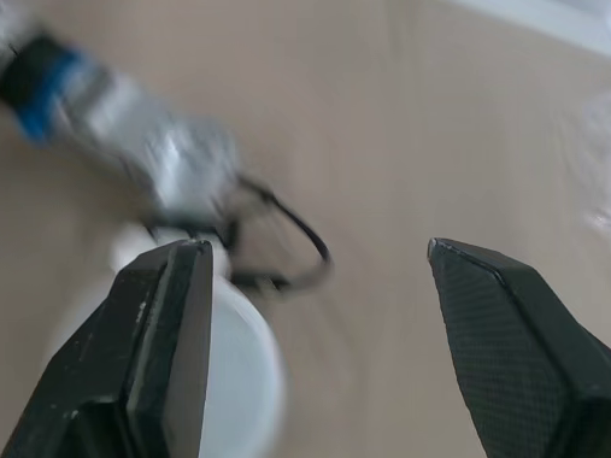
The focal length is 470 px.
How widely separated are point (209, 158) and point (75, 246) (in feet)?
0.350

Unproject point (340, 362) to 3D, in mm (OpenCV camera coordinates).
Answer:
(23, 89, 322)

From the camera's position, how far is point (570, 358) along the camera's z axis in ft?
0.211

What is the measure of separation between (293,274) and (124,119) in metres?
0.154

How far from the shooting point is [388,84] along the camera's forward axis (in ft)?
1.582

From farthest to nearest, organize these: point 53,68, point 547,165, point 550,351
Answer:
1. point 547,165
2. point 53,68
3. point 550,351

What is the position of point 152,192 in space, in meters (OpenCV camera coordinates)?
(-0.092, -0.022, 0.279)

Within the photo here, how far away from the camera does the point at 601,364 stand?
0.064m

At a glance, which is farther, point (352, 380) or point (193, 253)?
point (352, 380)

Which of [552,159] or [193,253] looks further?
[552,159]

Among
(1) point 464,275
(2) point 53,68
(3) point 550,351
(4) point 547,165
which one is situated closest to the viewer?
(3) point 550,351

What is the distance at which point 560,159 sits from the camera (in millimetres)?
517

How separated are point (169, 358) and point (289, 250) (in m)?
0.289

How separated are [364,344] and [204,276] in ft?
0.858

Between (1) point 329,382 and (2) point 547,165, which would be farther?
(2) point 547,165

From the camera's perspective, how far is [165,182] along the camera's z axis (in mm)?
271

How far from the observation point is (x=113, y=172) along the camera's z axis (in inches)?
13.03

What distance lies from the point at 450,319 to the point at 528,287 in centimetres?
2.6

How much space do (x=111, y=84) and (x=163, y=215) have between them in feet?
0.287

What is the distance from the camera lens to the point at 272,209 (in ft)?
1.185

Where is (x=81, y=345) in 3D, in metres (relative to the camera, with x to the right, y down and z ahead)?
(-0.030, 0.016, 0.062)

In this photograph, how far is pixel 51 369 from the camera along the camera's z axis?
0.060 metres

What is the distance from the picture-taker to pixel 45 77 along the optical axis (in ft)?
0.866
